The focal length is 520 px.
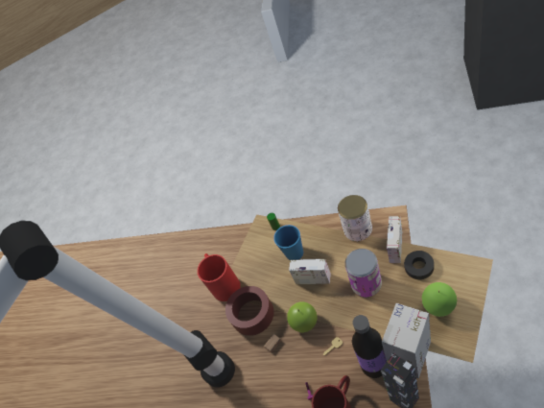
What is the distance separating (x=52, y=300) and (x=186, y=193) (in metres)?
1.091

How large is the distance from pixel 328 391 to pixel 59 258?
24.57 inches

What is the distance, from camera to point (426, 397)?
3.523 ft

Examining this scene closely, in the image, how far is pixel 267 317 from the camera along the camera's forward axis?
1.243m

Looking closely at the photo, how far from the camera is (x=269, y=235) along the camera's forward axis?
56.04 inches

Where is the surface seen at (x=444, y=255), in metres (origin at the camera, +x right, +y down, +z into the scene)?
(0.417, 0.125, 1.249)

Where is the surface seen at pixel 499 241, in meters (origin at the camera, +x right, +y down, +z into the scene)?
(0.855, 0.141, 1.939)

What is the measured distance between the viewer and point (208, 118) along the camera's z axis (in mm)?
2794

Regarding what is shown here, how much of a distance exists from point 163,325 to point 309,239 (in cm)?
52.3

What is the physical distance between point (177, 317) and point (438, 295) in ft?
2.141

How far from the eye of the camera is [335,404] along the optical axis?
1.112m

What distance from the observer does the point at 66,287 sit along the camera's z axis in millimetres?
779

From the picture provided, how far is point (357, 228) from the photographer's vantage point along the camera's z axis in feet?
4.213

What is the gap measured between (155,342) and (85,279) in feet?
1.905

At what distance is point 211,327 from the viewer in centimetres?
130.6

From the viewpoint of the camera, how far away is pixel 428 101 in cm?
244.9

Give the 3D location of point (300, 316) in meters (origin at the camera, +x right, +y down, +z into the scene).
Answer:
(0.066, 0.257, 1.189)

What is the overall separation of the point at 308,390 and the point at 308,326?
137 millimetres
